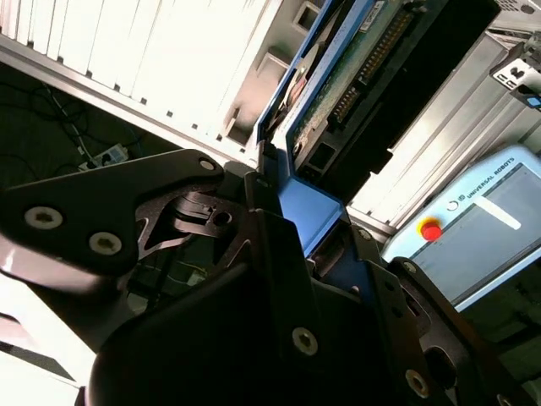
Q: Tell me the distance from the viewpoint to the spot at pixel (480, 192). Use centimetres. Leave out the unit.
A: 49.9
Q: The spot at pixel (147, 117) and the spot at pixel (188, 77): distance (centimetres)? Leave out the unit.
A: 9.1
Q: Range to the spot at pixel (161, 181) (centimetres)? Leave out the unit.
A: 9.2
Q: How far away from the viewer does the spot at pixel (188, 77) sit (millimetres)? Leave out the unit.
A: 455
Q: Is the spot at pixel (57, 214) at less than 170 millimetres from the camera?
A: yes
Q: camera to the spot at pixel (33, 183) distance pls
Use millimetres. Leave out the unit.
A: 71
